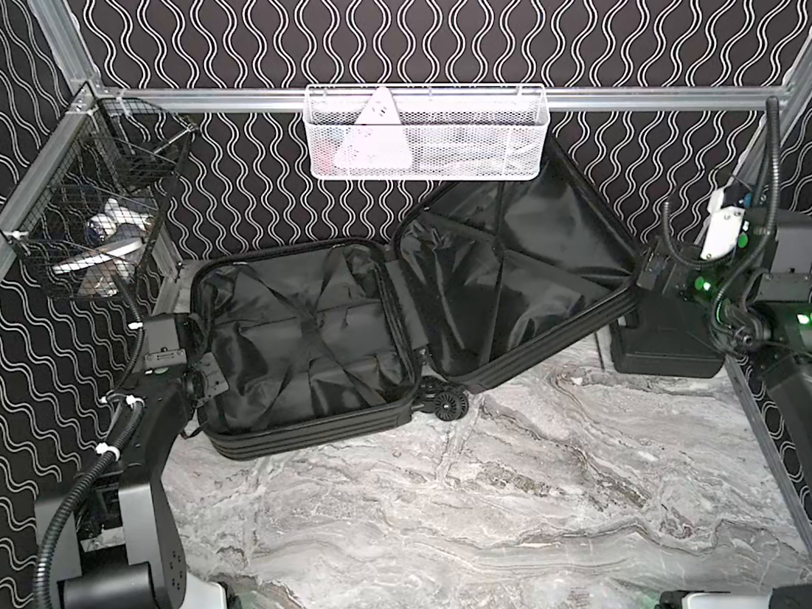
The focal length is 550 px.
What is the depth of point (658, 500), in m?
0.891
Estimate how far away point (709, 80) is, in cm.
94.6
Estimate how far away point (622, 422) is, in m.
0.987
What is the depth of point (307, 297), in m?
1.153
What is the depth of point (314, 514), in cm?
87.7
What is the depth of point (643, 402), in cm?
101.0
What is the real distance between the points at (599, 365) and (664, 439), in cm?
17.4
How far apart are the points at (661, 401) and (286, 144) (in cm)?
84.6
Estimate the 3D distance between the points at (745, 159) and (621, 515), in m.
0.712
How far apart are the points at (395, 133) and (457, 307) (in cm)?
34.4
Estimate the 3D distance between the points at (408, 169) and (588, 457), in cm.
57.6
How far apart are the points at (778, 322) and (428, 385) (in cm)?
57.4
